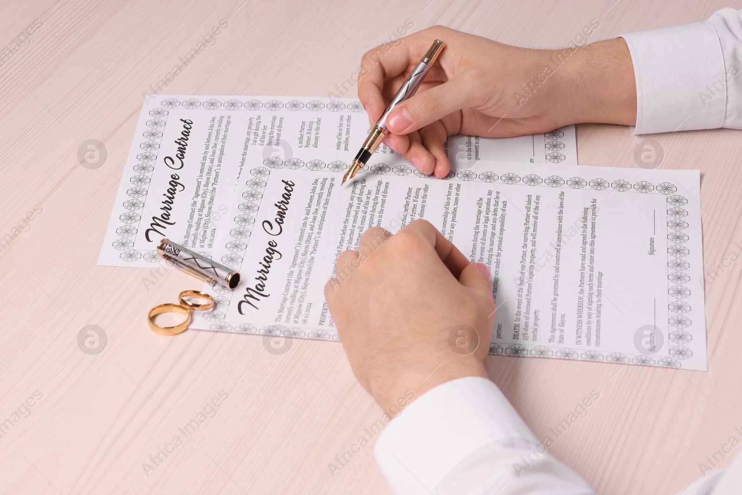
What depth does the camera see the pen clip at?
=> Around 51.8 centimeters.
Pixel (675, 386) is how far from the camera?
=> Around 46.3 centimeters.
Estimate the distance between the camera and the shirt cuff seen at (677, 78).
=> Around 56.1 centimeters.
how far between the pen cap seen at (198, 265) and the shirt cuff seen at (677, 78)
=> Around 33.3 centimeters.
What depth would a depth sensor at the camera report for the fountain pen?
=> Around 55.9 centimeters.
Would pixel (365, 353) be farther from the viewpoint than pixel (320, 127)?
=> Nope.
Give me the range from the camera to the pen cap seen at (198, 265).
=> Around 51.7 centimeters.
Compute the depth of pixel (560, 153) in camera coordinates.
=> Around 56.3 centimeters.
